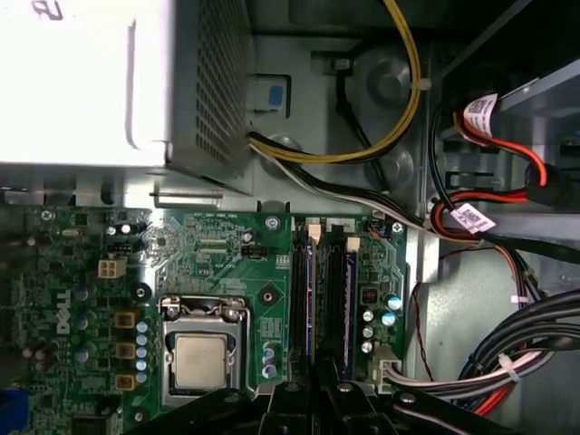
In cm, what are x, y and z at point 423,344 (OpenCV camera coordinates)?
(8.4, 7.7, 22.3)

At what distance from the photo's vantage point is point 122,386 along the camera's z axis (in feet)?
0.680

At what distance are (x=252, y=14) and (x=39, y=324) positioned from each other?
0.714 ft

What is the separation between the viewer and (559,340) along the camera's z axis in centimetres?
15.2

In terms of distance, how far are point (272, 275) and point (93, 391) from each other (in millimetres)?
128

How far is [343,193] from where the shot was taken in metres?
0.209

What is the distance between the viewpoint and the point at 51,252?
0.691 feet

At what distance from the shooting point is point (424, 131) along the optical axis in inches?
8.46

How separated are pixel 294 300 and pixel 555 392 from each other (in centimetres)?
18.7

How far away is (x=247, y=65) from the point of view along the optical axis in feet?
0.590

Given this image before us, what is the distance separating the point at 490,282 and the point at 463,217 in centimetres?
10.7

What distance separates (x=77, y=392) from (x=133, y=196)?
0.122m

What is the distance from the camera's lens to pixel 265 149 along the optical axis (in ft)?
0.637

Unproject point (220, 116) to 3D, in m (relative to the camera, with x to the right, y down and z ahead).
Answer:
(-0.022, -0.035, 0.118)

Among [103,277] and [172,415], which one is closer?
[172,415]

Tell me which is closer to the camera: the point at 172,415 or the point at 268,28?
the point at 172,415

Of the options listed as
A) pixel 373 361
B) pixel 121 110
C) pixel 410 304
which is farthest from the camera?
pixel 410 304

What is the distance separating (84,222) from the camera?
0.210m

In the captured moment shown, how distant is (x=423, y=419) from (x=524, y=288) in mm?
117

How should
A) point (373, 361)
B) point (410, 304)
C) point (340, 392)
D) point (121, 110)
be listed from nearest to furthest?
point (121, 110)
point (340, 392)
point (373, 361)
point (410, 304)

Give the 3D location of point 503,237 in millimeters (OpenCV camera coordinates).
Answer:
(87, 6, 145)

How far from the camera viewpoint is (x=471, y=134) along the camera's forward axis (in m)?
0.156
